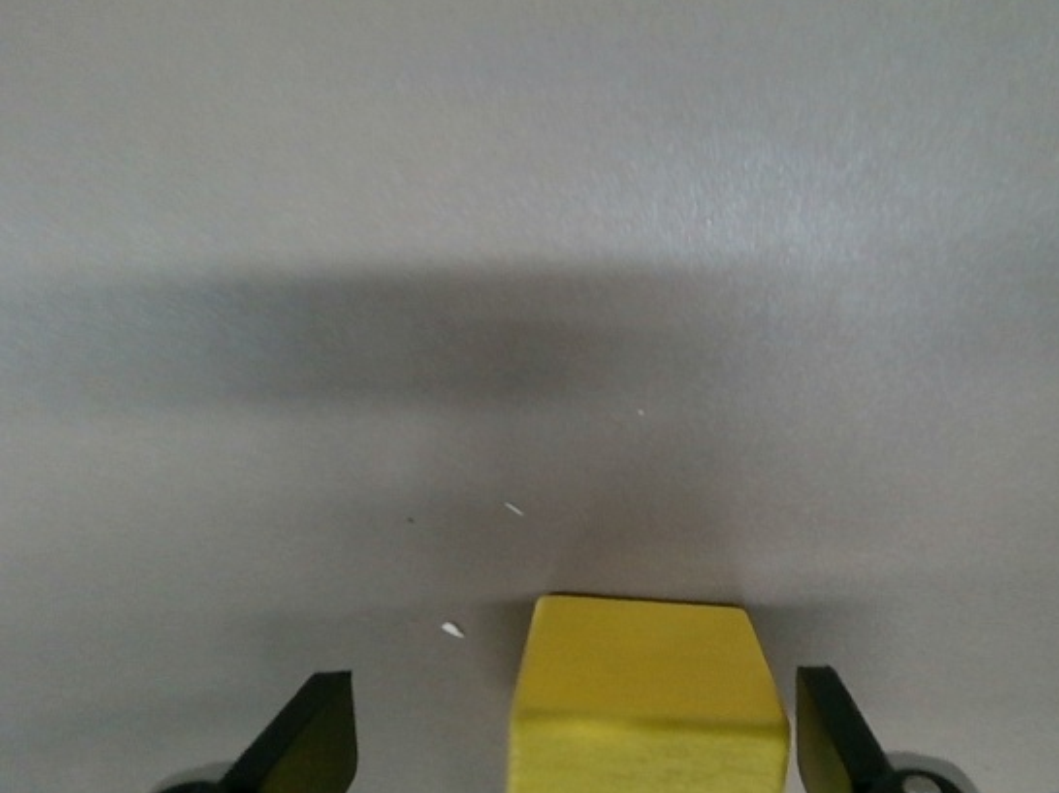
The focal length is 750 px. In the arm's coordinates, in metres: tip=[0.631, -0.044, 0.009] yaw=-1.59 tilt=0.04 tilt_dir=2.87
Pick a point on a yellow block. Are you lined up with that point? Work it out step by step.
Yellow block: pixel (650, 737)
Going straight down, the gripper lands at: (576, 683)
Gap right in the picture ≈ 0.016 m
Gap up in the picture ≈ 0.007 m (as if seen from straight overhead; perspective puts the point's pixel below the landing spot)
Picture right, in the arm's axes = (cos(yaw), sin(yaw)) = (cos(-1.59), sin(-1.59)) = (-0.019, -1.000)
Picture up, in the arm's axes = (-sin(yaw), cos(yaw)) = (1.000, -0.019)
Move = gap right × picture right + gap up × picture up = 0.016 × (-0.019, -1.000) + 0.007 × (1.000, -0.019) = (0.007, -0.016) m
Target = tip + move = (0.631, -0.044) + (0.007, -0.016) = (0.638, -0.060) m
Length of the move = √(0.007² + (-0.016)²) = 0.017 m
Lined up (within 0.02 m)? 0.017 < 0.02, so yes
